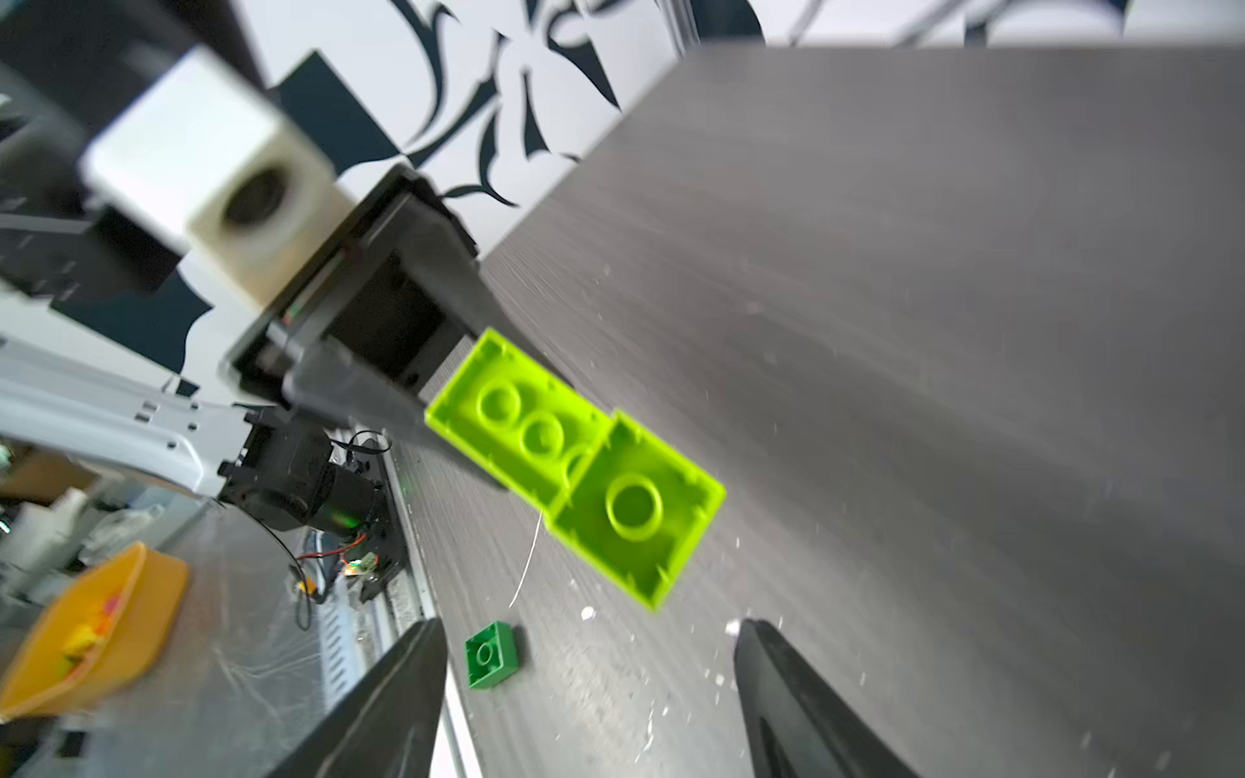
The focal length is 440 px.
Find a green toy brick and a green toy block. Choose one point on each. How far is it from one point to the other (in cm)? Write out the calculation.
Green toy brick: pixel (516, 419), depth ~ 13.1 cm
Green toy block: pixel (633, 517), depth ~ 11.9 cm
Gap in the image plane ~ 4.2 cm
Depth gap = 13.1 - 11.9 = 1.2 cm
Distance = sqrt(gap in the image plane**2 + depth gap**2) = sqrt(4.2**2 + 1.2**2) = 4.4 cm
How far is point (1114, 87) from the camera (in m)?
0.338
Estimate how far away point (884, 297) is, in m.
0.339
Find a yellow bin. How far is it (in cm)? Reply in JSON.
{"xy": [149, 576], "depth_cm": 55.7}
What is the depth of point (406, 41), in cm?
58.4
